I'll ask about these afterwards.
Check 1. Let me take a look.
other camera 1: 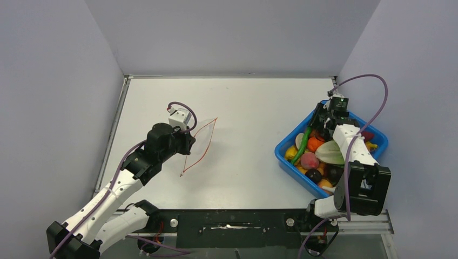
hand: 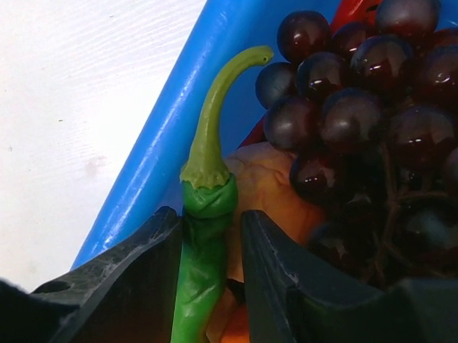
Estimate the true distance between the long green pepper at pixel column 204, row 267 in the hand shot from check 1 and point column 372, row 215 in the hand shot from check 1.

2.5 inches

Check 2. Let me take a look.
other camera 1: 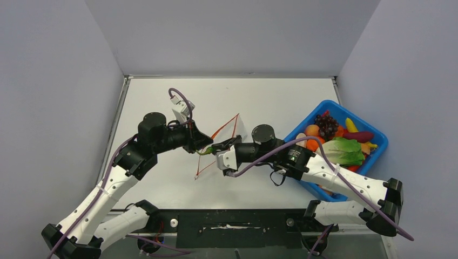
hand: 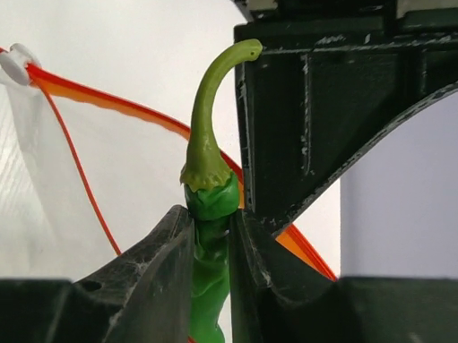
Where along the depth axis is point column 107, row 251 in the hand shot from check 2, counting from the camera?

16.2 inches

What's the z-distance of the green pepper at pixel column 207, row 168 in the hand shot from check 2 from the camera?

5.2 inches

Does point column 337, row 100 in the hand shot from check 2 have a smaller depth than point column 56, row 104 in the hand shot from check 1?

yes

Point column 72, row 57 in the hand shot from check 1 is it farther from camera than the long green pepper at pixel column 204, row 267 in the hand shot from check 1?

yes

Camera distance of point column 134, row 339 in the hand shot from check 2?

2.1 inches

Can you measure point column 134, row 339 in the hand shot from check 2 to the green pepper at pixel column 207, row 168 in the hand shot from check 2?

3.3 inches

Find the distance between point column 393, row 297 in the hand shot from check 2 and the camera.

1.3 inches

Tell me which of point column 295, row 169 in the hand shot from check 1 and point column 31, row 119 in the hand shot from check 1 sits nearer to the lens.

point column 295, row 169 in the hand shot from check 1

